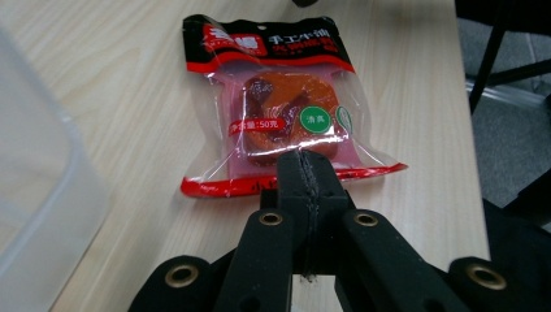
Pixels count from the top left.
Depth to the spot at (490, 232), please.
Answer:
Looks like 24.2 cm.
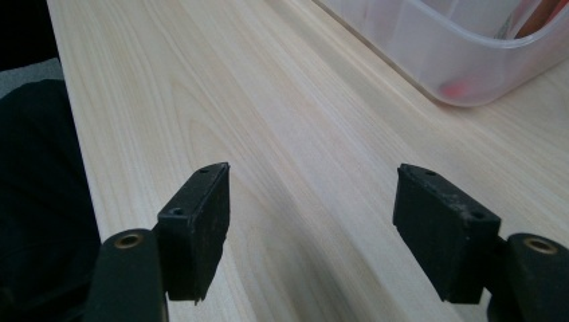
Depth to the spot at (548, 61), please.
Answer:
Looks like 14.7 cm.
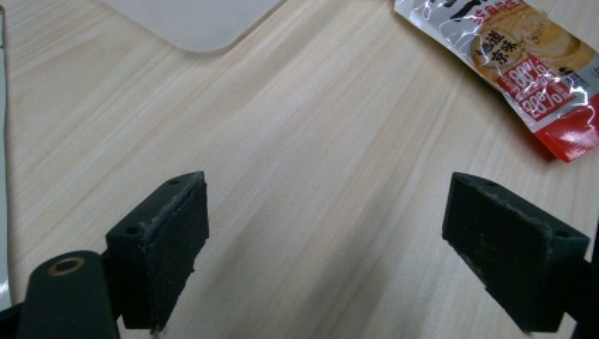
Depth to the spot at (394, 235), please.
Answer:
Looks like 13.0 cm.
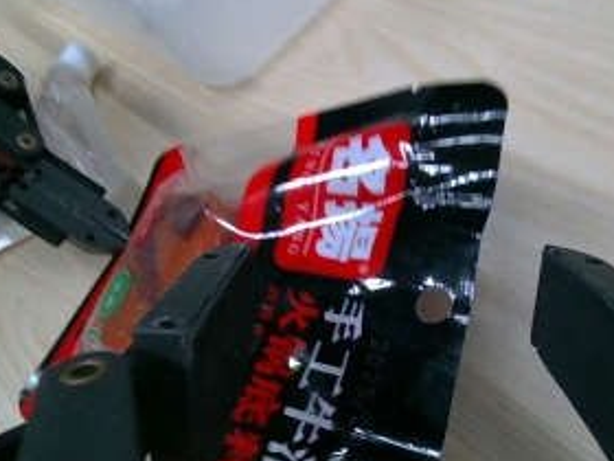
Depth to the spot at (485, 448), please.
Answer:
Looks like 12.7 cm.
